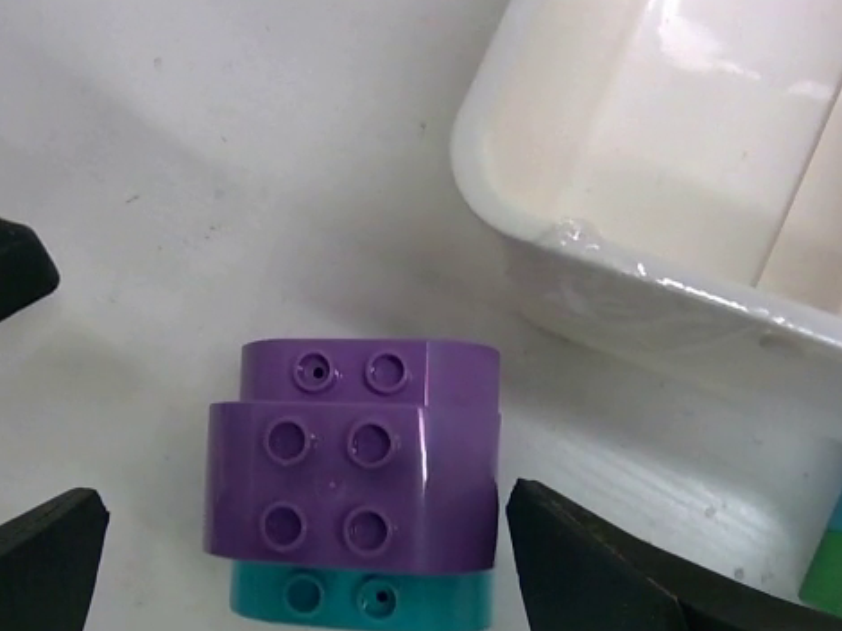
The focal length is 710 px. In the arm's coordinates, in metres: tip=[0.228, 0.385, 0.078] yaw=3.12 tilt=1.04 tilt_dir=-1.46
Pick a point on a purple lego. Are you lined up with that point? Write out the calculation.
Purple lego: at (339, 474)
Spot straight below the gripper: (304, 499)
Offset right in the picture ~ 0.010 m
Offset up in the picture ~ 0.005 m
Picture right, in the arm's axes = (cos(yaw), sin(yaw)) = (cos(3.12), sin(3.12)) = (-1.000, 0.022)
Picture up, in the arm's axes = (-sin(yaw), cos(yaw)) = (-0.022, -1.000)
Move = offset right * picture right + offset up * picture up = 0.010 * (-1.000, 0.022) + 0.005 * (-0.022, -1.000) = (-0.010, -0.005) m
New position = tip + move = (0.228, 0.385) + (-0.010, -0.005) = (0.218, 0.380) m
Length of the move = sqrt((-0.010)**2 + (-0.005)**2) = 0.011 m
Lined up (within 0.02 m)? 0.011 < 0.02, so yes
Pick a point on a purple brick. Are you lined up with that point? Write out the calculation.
Purple brick: at (316, 371)
Spot straight below the gripper: (304, 499)
Offset right in the picture ~ 0.001 m
Offset up in the picture ~ 0.028 m
Picture right, in the arm's axes = (cos(yaw), sin(yaw)) = (cos(3.12), sin(3.12)) = (-1.000, 0.022)
Picture up, in the arm's axes = (-sin(yaw), cos(yaw)) = (-0.022, -1.000)
Move = offset right * picture right + offset up * picture up = 0.001 * (-1.000, 0.022) + 0.028 * (-0.022, -1.000) = (-0.002, -0.028) m
New position = tip + move = (0.228, 0.385) + (-0.002, -0.028) = (0.226, 0.357) m
Length of the move = sqrt((-0.002)**2 + (-0.028)**2) = 0.028 m
Lined up (within 0.02 m)? 0.028 >= 0.02, so no
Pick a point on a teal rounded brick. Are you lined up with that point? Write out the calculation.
Teal rounded brick: at (452, 605)
Spot straight below the gripper: (304, 499)
Offset right in the picture ~ 0.029 m
Offset up in the picture ~ -0.021 m
Picture right, in the arm's axes = (cos(yaw), sin(yaw)) = (cos(3.12), sin(3.12)) = (-1.000, 0.022)
Picture up, in the arm's axes = (-sin(yaw), cos(yaw)) = (-0.022, -1.000)
Move = offset right * picture right + offset up * picture up = 0.029 * (-1.000, 0.022) + (-0.021) * (-0.022, -1.000) = (-0.029, 0.022) m
New position = tip + move = (0.228, 0.385) + (-0.029, 0.022) = (0.199, 0.407) m
Length of the move = sqrt((-0.029)**2 + 0.022**2) = 0.036 m
Lined up (within 0.02 m)? 0.036 >= 0.02, so no
